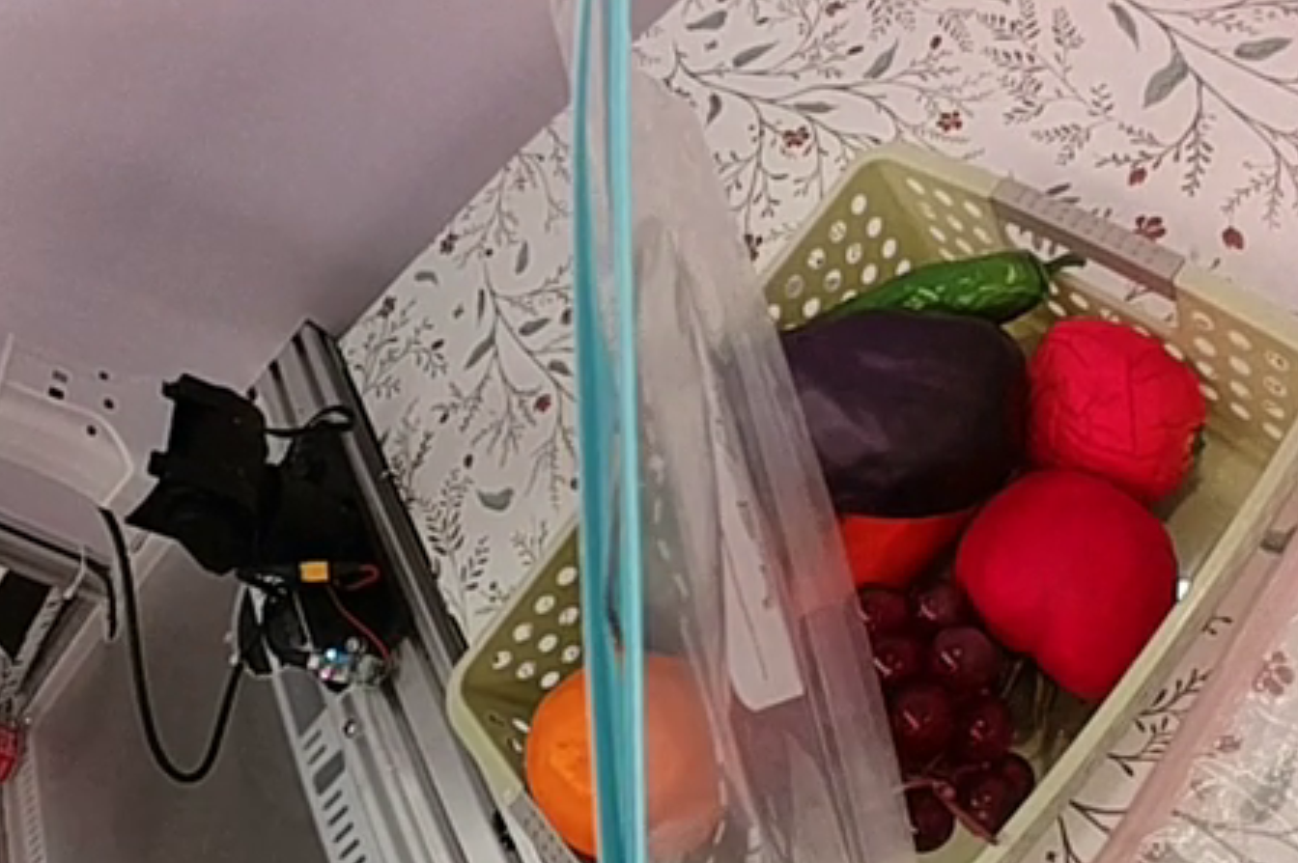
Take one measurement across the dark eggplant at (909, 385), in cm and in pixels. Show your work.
Actual size: about 6.9 cm
Endpoints: (896, 311), (933, 513)
Size in pixels = sqrt((933 - 896)^2 + (513 - 311)^2) = 205 px
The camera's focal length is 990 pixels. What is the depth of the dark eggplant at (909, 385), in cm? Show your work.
Depth = focal length * actual size / size in pixels = 990 * 6.9 / 205 = 33.3 cm
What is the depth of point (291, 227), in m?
0.686
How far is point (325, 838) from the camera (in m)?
0.521
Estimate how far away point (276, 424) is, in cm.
71.8
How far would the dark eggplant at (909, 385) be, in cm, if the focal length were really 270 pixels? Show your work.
Depth = focal length * actual size / size in pixels = 270 * 6.9 / 205 = 9.1 cm
